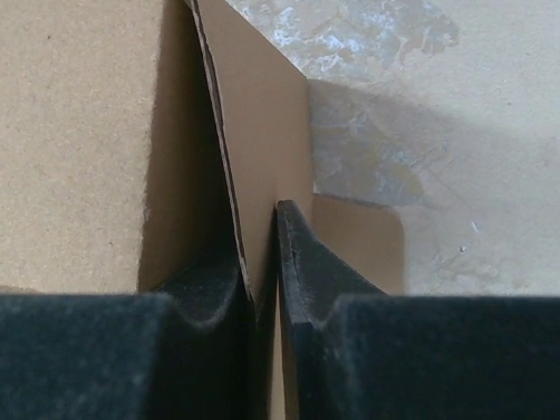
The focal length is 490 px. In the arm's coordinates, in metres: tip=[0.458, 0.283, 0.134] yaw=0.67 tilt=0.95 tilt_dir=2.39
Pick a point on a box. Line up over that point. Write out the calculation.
Box: pixel (49, 115)
Spot straight below the gripper: (268, 209)
Offset right in the image ≈ -0.022 m
Offset up in the image ≈ 0.021 m
Image right, in the arm's axes = (cos(yaw), sin(yaw)) = (cos(0.67), sin(0.67)) = (0.784, 0.621)
Image up, in the arm's axes = (-sin(yaw), cos(yaw)) = (-0.621, 0.784)
Move = offset right × image right + offset up × image up = -0.022 × (0.784, 0.621) + 0.021 × (-0.621, 0.784) = (-0.030, 0.003) m
Goal = tip + move = (0.458, 0.283) + (-0.030, 0.003) = (0.428, 0.286) m
Length of the move = √((-0.030)² + 0.003²) = 0.030 m
Lined up before moving (within 0.02 m)? 0.030 ≥ 0.02, so no
